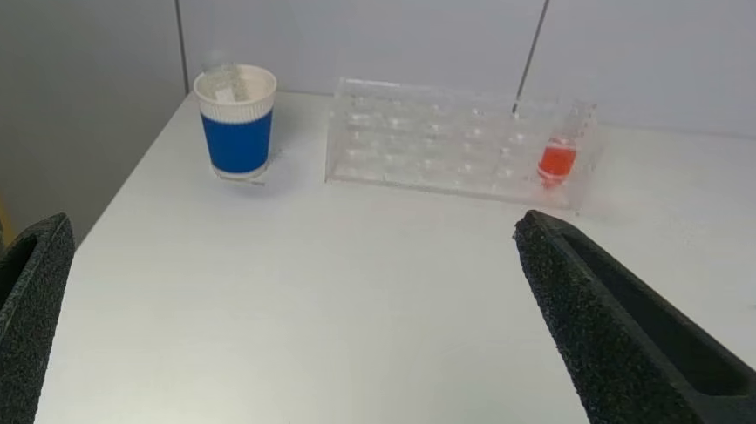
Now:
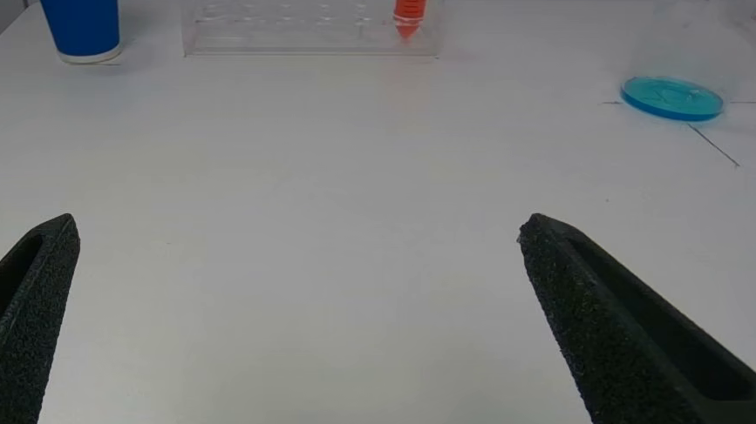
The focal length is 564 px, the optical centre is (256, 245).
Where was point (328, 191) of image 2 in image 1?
[440, 384]
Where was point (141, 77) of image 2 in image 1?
[283, 205]
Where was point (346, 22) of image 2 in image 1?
[487, 167]
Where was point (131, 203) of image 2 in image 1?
[261, 366]
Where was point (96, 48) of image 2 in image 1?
[245, 167]
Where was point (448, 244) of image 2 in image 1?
out of view
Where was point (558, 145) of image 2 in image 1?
hidden
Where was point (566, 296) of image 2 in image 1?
on the gripper
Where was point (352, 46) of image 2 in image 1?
[490, 190]
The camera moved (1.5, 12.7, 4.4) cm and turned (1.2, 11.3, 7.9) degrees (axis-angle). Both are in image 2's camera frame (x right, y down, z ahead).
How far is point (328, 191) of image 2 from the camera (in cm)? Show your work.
Match in image 1: (440, 384)
Lens distortion: small
With the camera's turn undone = (440, 384) rotated by (-1.2, -11.3, -7.9) degrees = (341, 372)
Disparity in y = 372 - 191 = 181 px
Pixels from centre = 372 - 245 = 127 px
Depth = (focal length * move down - pixels from centre * move ahead) / disparity = (564 * 12.7 - 127 * 4.4) / 181 = (7162.8 - 558.8) / 181 = 6604 / 181 = 36.5 cm
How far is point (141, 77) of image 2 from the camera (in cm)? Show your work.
Match in image 1: (283, 205)
Lens distortion: small
With the camera's turn undone = (283, 205) rotated by (-1.2, -11.3, -7.9) degrees = (166, 221)
Disparity in y = 221 - 77 = 144 px
Pixels from centre = 221 - 245 = -24 px
Depth = (focal length * move down - pixels from centre * move ahead) / disparity = (564 * 12.7 - (-24) * 4.4) / 144 = (7162.8 - (-105.6)) / 144 = 7268.4 / 144 = 50.5 cm
